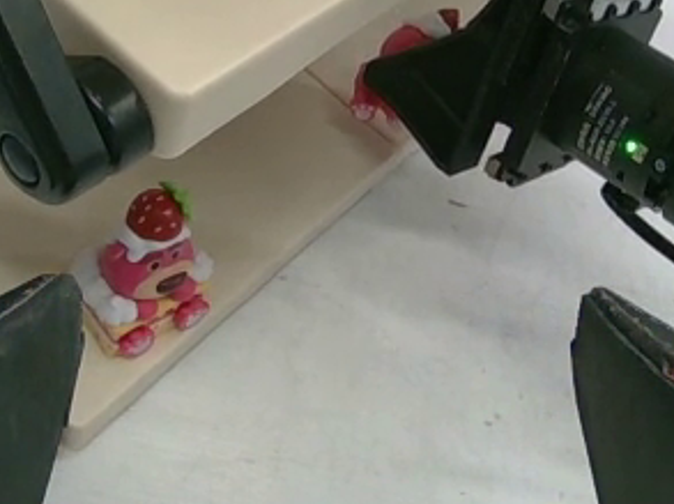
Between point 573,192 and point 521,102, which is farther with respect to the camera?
point 573,192

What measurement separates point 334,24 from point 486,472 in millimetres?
275

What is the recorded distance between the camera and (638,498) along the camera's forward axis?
0.117 meters

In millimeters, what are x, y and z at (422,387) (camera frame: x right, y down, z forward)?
(42, 66, 451)

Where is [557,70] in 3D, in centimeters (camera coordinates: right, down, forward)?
(8.7, -7.1, 34.9)

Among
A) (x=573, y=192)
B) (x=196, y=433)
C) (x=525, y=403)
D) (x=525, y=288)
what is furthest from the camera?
(x=573, y=192)

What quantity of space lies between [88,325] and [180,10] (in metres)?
0.203

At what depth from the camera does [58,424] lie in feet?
0.474

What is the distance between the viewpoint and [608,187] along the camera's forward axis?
1.244ft

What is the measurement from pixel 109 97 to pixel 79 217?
0.223 m

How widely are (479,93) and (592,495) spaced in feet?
0.698

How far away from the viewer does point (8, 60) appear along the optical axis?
0.576 ft

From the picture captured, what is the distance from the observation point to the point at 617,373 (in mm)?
125

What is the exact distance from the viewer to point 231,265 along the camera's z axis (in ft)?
1.379

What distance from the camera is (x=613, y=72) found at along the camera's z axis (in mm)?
341

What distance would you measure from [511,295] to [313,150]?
5.34 inches

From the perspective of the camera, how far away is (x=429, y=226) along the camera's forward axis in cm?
50.6

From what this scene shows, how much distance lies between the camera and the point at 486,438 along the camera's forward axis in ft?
1.472

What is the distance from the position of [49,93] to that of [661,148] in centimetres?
23.6

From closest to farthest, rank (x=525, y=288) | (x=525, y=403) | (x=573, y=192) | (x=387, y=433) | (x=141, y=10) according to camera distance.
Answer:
(x=141, y=10) < (x=387, y=433) < (x=525, y=403) < (x=525, y=288) < (x=573, y=192)

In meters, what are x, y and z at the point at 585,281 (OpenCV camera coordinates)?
(0.144, 0.017, 0.524)

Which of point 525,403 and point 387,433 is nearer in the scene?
point 387,433

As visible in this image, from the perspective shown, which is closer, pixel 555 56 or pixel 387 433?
pixel 555 56
